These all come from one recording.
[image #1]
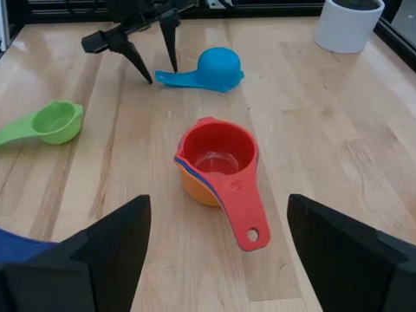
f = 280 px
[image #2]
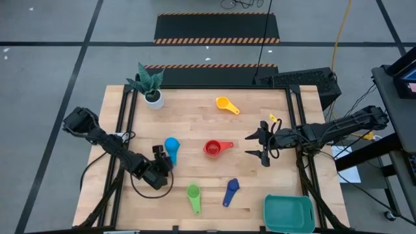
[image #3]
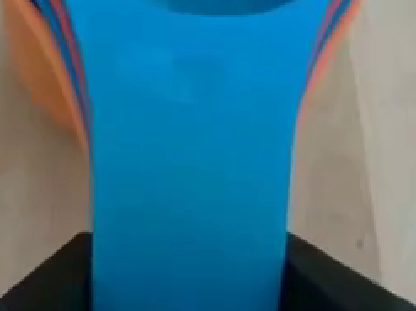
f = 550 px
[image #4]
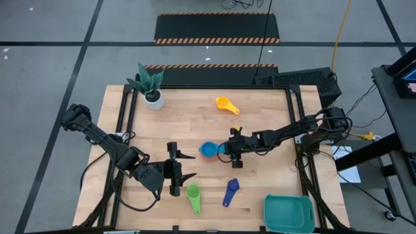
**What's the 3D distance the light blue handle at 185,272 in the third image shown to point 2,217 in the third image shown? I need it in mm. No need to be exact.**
69 millimetres

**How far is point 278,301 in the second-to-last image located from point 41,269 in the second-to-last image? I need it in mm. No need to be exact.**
38 millimetres

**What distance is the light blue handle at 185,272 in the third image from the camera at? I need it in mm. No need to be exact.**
87 millimetres

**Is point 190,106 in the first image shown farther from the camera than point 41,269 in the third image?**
Yes

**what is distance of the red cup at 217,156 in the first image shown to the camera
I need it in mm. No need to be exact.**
323 millimetres

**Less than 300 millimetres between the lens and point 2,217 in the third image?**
Yes

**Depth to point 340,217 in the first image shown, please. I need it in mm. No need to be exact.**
85 millimetres

